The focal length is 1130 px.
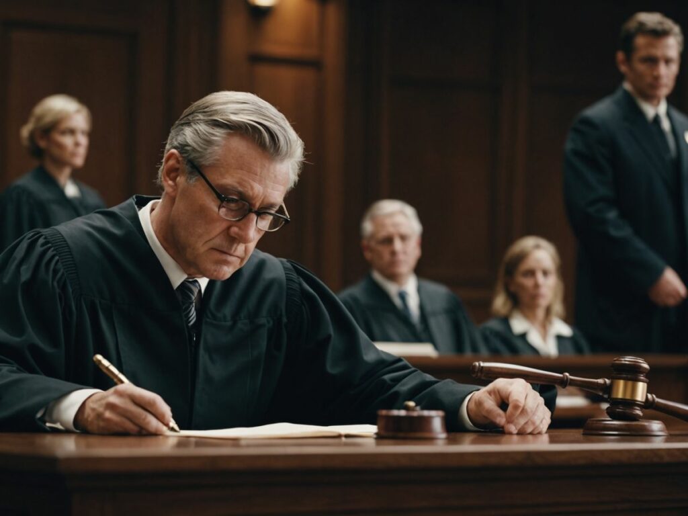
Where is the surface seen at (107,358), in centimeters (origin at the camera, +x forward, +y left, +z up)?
(268, 56, -24)

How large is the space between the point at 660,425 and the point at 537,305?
4252 millimetres

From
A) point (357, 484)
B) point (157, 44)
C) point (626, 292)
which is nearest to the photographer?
point (357, 484)

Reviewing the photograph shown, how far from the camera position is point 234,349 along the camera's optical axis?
9.42 ft

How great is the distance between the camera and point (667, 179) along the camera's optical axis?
609 centimetres

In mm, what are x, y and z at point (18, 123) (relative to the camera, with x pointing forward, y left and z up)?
(7906, 2283, 945)

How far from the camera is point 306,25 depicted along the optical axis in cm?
845

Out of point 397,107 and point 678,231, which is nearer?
point 678,231

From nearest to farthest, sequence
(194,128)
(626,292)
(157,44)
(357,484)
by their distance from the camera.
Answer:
(357,484)
(194,128)
(626,292)
(157,44)

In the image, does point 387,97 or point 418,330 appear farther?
point 387,97

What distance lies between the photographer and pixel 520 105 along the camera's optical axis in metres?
9.30

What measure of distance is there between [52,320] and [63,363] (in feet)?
0.34

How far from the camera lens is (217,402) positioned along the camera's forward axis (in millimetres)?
2783

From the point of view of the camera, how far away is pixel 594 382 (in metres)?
2.54

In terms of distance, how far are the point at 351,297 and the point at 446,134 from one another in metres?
2.87

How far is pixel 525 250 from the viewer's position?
6793mm

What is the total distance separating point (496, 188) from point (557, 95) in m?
0.97

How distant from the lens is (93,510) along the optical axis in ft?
5.51

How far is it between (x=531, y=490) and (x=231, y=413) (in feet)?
3.32

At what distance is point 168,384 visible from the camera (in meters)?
2.71

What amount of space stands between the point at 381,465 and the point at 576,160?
4.53 metres

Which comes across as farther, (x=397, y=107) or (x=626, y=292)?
(x=397, y=107)

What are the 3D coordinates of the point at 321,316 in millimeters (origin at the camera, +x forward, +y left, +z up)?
(2988, 60, -154)
